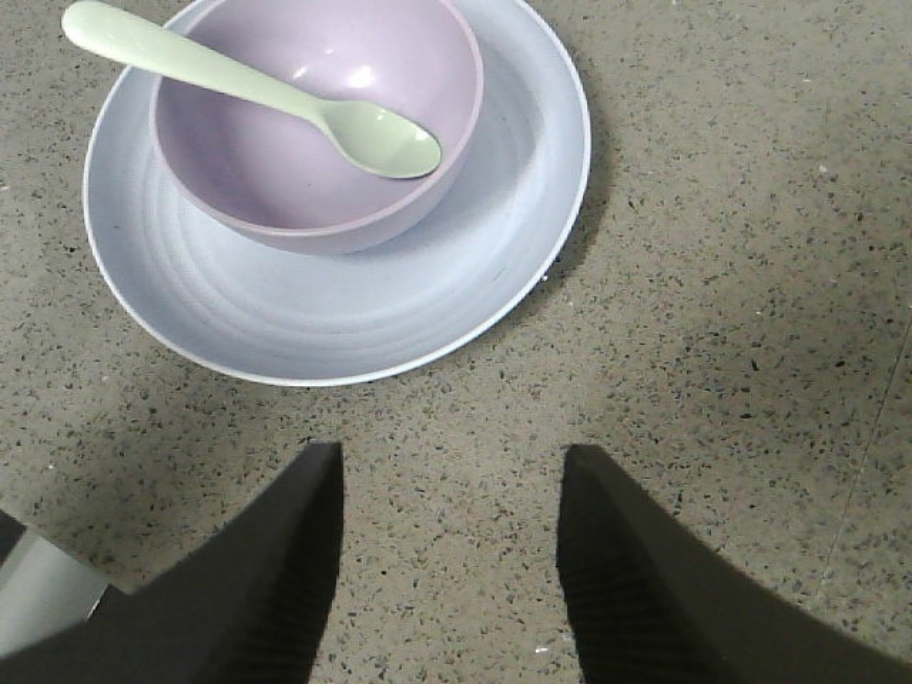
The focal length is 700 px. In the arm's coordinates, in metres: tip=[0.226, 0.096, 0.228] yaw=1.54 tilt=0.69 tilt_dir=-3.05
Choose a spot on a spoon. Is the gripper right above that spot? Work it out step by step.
Spoon: pixel (385, 143)
Where the gripper would land: (486, 525)
Error right in the image: about -0.047 m
Error up in the image: about 0.169 m
Image right, in the arm's axes = (cos(yaw), sin(yaw)) = (cos(1.54), sin(1.54)) = (0.031, 1.000)
Image up, in the arm's axes = (-sin(yaw), cos(yaw)) = (-1.000, 0.031)
Move = error right * image right + error up * image up = -0.047 * (0.031, 1.000) + 0.169 * (-1.000, 0.031) = (-0.170, -0.042) m
New position = tip + move = (0.226, 0.096) + (-0.170, -0.042) = (0.056, 0.054) m
Distance to move = sqrt((-0.170)^2 + (-0.042)^2) = 0.175 m
Lined up (within 0.02 m)? 0.175 >= 0.02, so no
